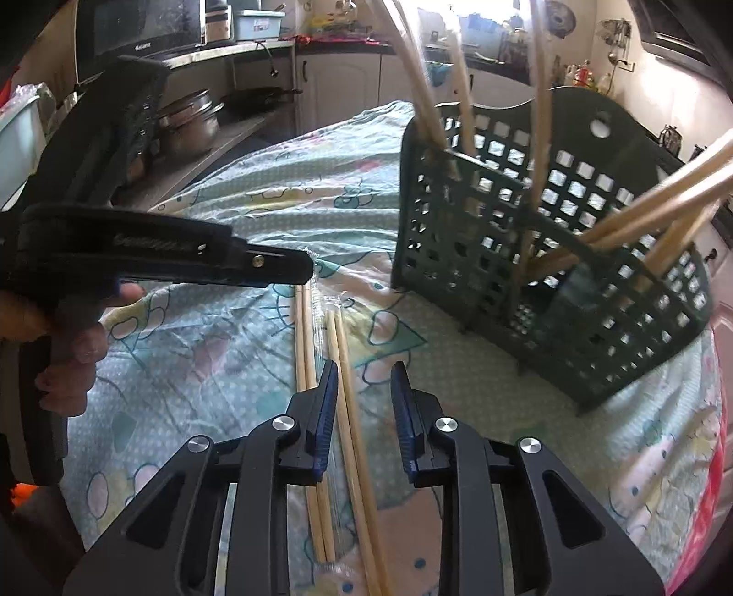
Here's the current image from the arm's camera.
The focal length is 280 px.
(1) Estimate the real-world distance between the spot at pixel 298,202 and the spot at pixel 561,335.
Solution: around 247 mm
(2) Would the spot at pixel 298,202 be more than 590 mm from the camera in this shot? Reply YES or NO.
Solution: NO
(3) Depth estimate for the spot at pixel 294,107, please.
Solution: around 1172 mm
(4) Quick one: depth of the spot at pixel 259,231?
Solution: around 236 mm
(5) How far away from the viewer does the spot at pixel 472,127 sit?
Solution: around 133 mm
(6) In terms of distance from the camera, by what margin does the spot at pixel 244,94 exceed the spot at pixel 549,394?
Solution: around 869 mm
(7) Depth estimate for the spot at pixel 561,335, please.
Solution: around 125 mm
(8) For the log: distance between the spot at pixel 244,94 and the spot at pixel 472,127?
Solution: around 1430 mm
